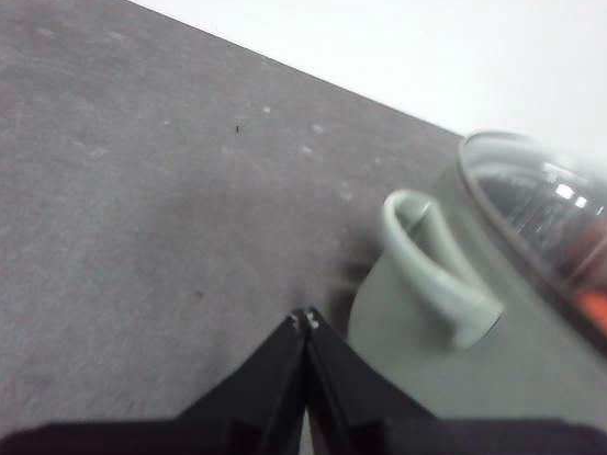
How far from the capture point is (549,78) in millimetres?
780

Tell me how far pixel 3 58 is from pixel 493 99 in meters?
0.68

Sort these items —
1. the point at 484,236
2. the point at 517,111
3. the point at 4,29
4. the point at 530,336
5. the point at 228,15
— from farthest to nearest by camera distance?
1. the point at 517,111
2. the point at 228,15
3. the point at 4,29
4. the point at 484,236
5. the point at 530,336

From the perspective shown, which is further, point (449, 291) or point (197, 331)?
point (197, 331)

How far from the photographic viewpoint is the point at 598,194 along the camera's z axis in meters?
0.33

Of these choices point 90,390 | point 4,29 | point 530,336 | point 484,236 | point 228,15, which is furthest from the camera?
point 228,15

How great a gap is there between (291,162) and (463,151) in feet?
0.84

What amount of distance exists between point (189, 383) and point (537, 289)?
170 mm

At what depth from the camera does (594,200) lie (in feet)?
1.10

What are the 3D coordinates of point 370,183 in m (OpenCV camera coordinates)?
(0.071, -0.047, 0.531)

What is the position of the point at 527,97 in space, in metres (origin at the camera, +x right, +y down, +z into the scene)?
(0.358, -0.209, 0.800)

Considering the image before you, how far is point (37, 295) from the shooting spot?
26.0cm

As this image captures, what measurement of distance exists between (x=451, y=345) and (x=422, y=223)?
0.202ft

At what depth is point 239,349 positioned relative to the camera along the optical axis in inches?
11.21

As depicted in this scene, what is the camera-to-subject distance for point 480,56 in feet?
2.48

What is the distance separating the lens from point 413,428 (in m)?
0.06

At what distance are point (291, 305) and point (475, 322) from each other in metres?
0.16

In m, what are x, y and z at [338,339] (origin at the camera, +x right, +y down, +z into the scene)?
(0.008, 0.025, 0.111)

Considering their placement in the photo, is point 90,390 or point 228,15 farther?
point 228,15

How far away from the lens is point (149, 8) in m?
0.71

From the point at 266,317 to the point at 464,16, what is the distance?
60.3cm

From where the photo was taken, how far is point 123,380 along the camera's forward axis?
24.1cm

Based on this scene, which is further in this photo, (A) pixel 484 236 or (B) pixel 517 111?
(B) pixel 517 111
